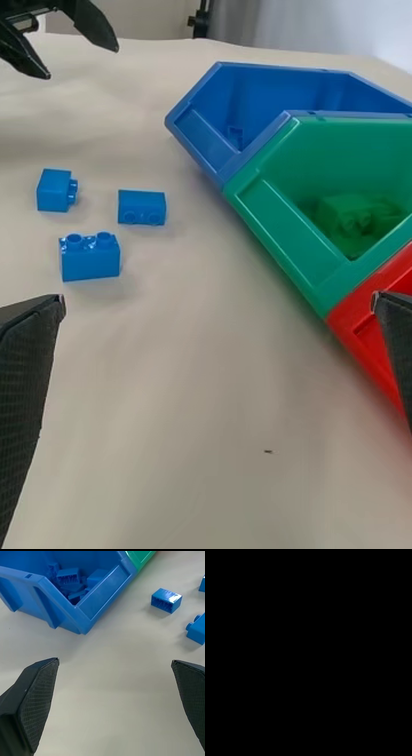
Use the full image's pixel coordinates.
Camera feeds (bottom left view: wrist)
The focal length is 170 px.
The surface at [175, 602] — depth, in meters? 0.204 meters
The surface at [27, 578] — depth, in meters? 0.164 meters
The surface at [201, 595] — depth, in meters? 0.220 meters
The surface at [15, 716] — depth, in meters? 0.056 meters
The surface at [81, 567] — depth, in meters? 0.269 meters
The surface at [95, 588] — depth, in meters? 0.192 meters
